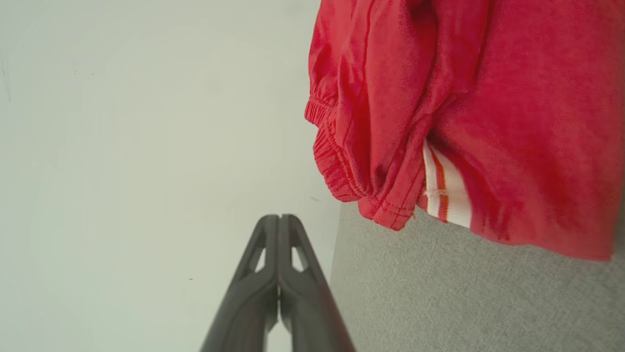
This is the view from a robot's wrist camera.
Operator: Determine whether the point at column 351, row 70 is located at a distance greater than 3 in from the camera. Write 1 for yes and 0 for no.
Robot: 1
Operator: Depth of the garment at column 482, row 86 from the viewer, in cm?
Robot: 15.6 cm.
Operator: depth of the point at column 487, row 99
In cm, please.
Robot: 15.4 cm.
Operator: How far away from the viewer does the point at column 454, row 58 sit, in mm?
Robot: 150 mm.
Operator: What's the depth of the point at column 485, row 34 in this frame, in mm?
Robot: 151 mm.
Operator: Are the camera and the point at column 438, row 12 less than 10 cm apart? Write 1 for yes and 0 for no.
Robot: 0
